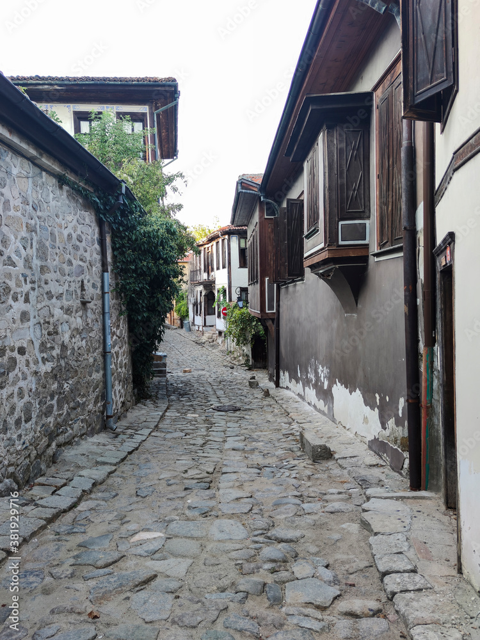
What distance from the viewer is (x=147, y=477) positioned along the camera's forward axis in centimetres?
504

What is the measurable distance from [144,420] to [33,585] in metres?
5.16

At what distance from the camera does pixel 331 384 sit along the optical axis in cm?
745

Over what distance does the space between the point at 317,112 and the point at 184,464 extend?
442cm

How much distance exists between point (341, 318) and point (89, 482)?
12.9ft

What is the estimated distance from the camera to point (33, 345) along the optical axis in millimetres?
4645

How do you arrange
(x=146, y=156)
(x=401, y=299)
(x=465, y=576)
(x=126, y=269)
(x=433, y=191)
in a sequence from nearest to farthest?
(x=465, y=576)
(x=433, y=191)
(x=401, y=299)
(x=126, y=269)
(x=146, y=156)

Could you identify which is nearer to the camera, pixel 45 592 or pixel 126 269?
pixel 45 592

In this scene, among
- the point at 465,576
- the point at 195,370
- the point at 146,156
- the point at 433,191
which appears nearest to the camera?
the point at 465,576

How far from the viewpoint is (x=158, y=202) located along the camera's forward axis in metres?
14.2

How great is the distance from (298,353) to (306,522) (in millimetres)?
6599

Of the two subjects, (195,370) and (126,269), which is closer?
(126,269)

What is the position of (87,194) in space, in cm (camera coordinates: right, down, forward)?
(-200, -165, 629)

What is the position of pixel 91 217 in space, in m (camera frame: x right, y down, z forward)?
(-2.07, -1.43, 6.66)

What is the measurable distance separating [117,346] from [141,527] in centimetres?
442

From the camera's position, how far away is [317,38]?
5387 mm

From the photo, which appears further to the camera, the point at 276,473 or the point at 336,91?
the point at 336,91

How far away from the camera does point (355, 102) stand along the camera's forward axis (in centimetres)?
558

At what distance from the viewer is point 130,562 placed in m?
3.10

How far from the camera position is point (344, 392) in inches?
263

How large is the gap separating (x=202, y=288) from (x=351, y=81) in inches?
1156

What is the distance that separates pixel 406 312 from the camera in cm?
416

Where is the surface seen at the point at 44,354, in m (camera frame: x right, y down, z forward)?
(-2.00, 0.35, 4.91)
